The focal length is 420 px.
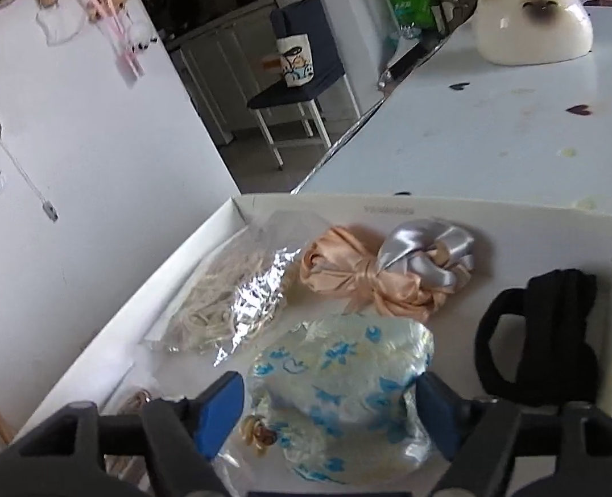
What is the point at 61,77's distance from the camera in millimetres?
942

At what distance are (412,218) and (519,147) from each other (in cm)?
16.6

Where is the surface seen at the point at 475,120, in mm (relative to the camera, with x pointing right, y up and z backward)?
(168, 132, -390)

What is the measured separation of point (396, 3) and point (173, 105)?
55.86 inches

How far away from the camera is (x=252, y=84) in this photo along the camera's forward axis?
250.5 cm

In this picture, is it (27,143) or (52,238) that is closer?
(27,143)

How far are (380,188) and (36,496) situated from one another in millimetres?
336

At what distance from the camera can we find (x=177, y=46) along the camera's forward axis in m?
2.588

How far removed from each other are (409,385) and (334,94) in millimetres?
2263

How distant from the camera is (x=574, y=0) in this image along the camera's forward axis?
0.407 meters

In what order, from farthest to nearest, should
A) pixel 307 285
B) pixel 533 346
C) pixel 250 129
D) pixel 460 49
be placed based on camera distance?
pixel 250 129, pixel 460 49, pixel 307 285, pixel 533 346

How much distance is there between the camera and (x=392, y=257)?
0.219 metres

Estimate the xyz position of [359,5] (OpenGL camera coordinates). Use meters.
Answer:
(0.246, 1.223, -1.865)

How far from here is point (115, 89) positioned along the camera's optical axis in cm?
108.0

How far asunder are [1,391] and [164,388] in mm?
992

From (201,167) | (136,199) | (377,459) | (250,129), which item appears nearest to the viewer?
(377,459)

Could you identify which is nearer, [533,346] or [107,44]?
[533,346]

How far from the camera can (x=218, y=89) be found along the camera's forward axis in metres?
2.683

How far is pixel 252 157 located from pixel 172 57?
1.004 m

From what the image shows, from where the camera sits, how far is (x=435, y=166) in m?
0.349

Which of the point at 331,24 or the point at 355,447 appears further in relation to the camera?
the point at 331,24

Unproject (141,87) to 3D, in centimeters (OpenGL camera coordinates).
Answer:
(-49.6, 48.9, -114.4)

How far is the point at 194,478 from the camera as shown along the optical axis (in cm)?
6.0
